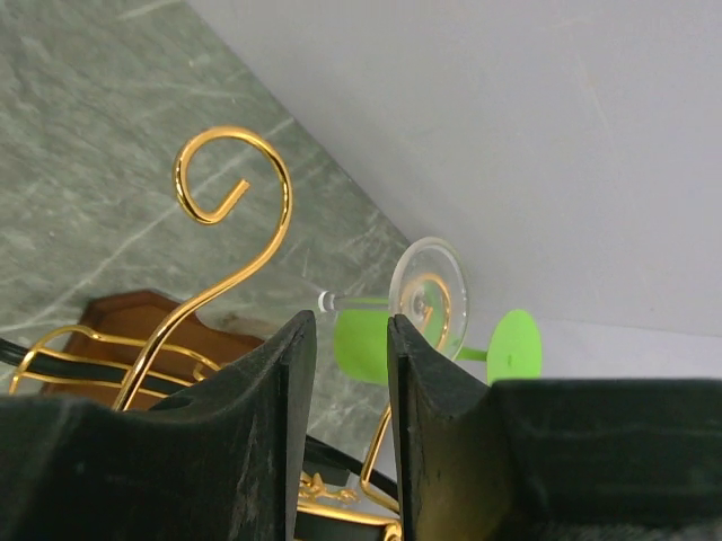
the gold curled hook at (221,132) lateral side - left
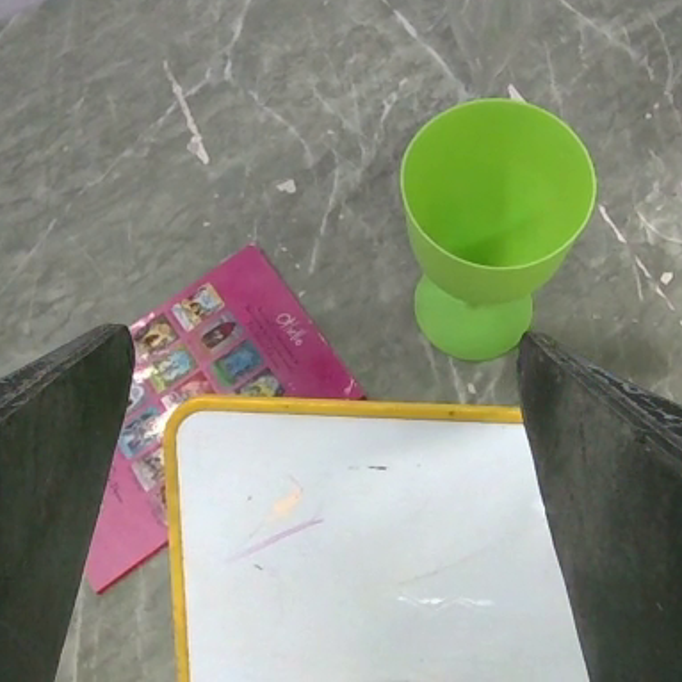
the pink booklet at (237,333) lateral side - left
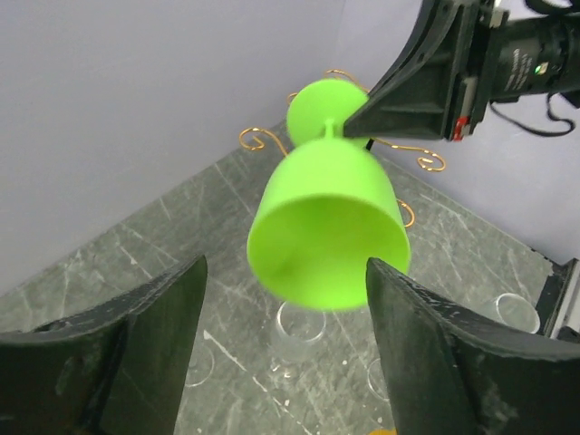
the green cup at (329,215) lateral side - right
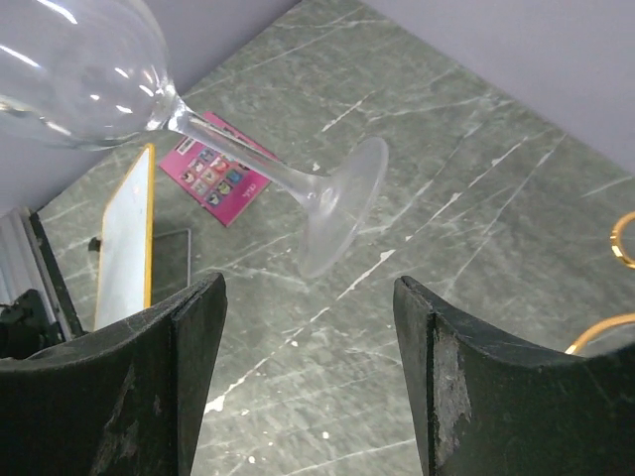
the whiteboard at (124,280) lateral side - left
